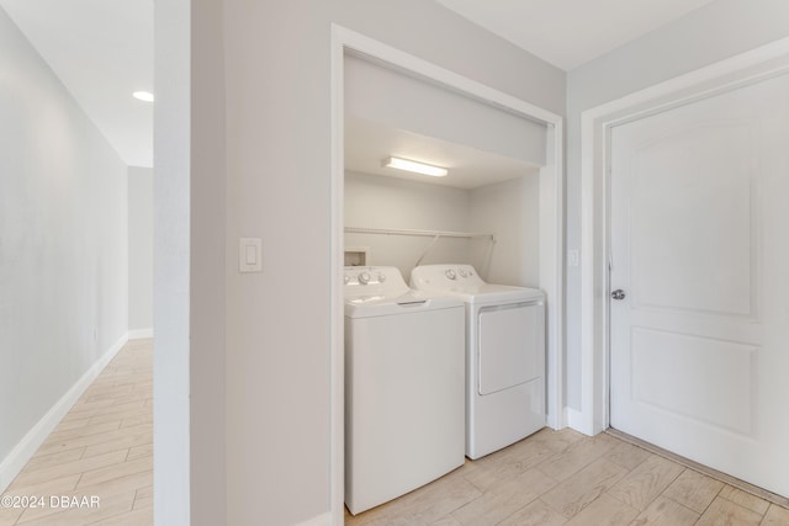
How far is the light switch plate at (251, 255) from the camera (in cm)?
116.3
